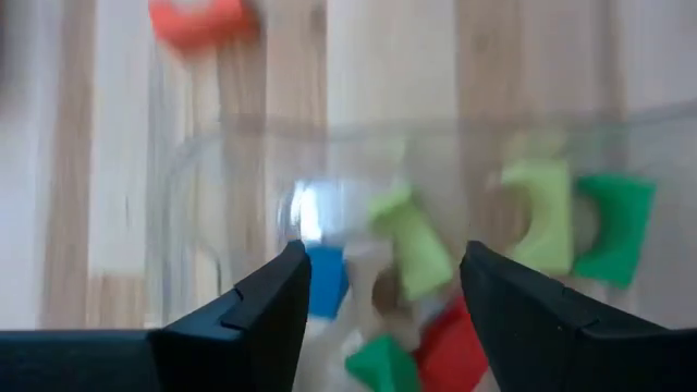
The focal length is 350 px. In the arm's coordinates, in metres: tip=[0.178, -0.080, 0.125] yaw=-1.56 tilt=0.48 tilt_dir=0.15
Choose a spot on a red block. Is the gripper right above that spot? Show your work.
Red block: at (449, 355)
Going straight down, the gripper lands at: (381, 254)
Error right in the picture ≈ 0.035 m
Error up in the picture ≈ -0.052 m
Picture right, in the arm's axes = (cos(yaw), sin(yaw)) = (cos(-1.56), sin(-1.56)) = (0.011, -1.000)
Picture up, in the arm's axes = (-sin(yaw), cos(yaw)) = (1.000, 0.011)
Move = error right × picture right + error up × picture up = 0.035 × (0.011, -1.000) + (-0.052) × (1.000, 0.011) = (-0.052, -0.036) m
Target = tip + move = (0.178, -0.080) + (-0.052, -0.036) = (0.126, -0.116) m
Length of the move = √((-0.052)² + (-0.036)²) = 0.063 m
Lined up (within 0.02 m)? 0.063 ≥ 0.02, so no
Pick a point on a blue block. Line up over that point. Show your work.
Blue block: at (330, 279)
Going straight down, the gripper lands at: (381, 254)
Error right in the picture ≈ -0.026 m
Error up in the picture ≈ -0.012 m
Picture right, in the arm's axes = (cos(yaw), sin(yaw)) = (cos(-1.56), sin(-1.56)) = (0.011, -1.000)
Picture up, in the arm's axes = (-sin(yaw), cos(yaw)) = (1.000, 0.011)
Move = error right × picture right + error up × picture up = -0.026 × (0.011, -1.000) + (-0.012) × (1.000, 0.011) = (-0.012, 0.026) m
Target = tip + move = (0.178, -0.080) + (-0.012, 0.026) = (0.166, -0.054) m
Length of the move = √((-0.012)² + 0.026²) = 0.029 m
Lined up before moving (within 0.02 m)? 0.029 ≥ 0.02, so no
